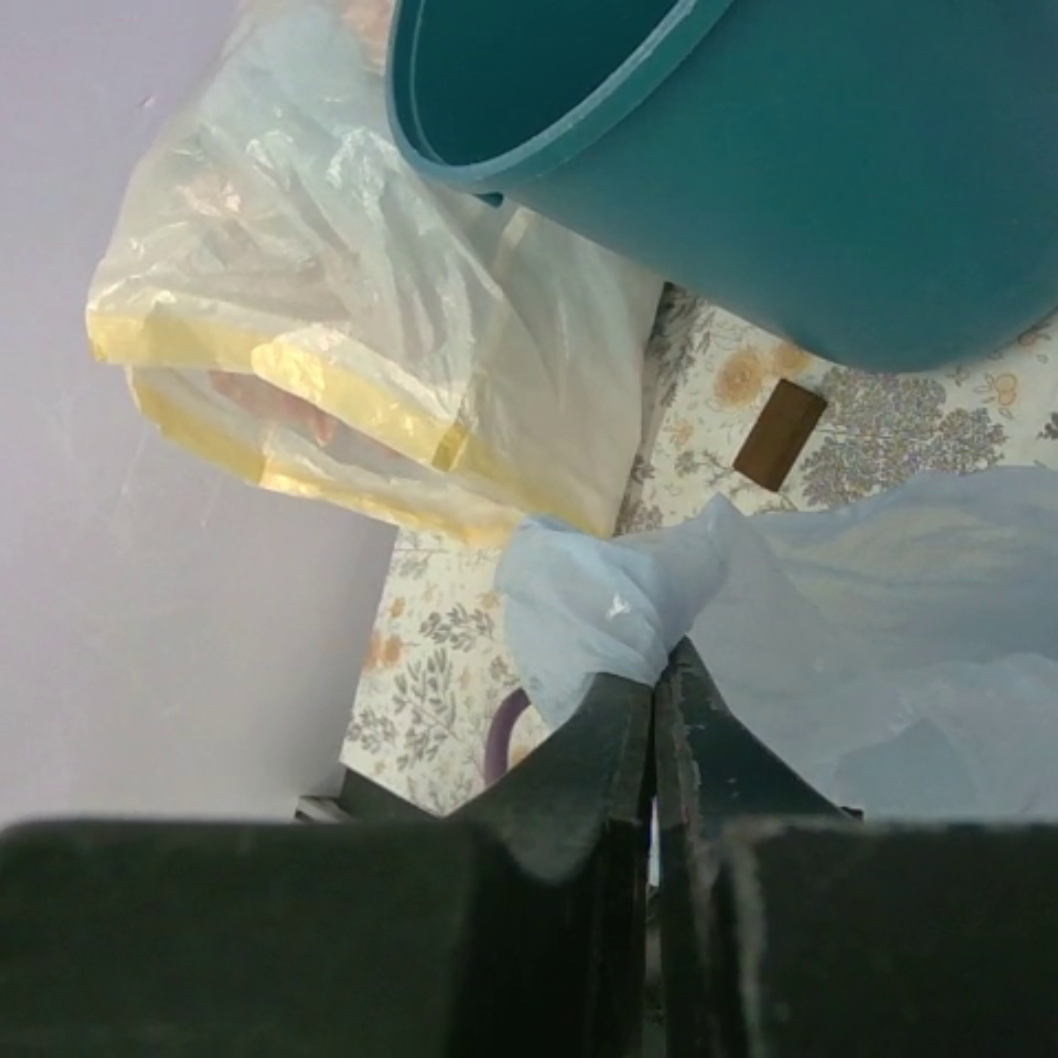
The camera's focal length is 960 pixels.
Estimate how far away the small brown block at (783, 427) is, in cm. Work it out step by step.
Physical size ≈ 6.0 cm
Opposite edges: (753, 481), (805, 389)
Apparent size = √((805 − 753)² + (481 − 389)²) = 106 px
Depth = focal length × physical size ÷ apparent size = 960 × 6.0 ÷ 106 = 54.3 cm
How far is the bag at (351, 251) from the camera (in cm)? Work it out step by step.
Physical size ≈ 30.2 cm
Opposite edges: (131, 183), (644, 343)
Apparent size = √((644 − 131)² + (343 − 183)²) = 537 px
Depth = focal length × physical size ÷ apparent size = 960 × 30.2 ÷ 537 = 54.0 cm
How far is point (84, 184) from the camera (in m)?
0.704
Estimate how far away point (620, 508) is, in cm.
62.4
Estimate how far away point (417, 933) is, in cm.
3.1
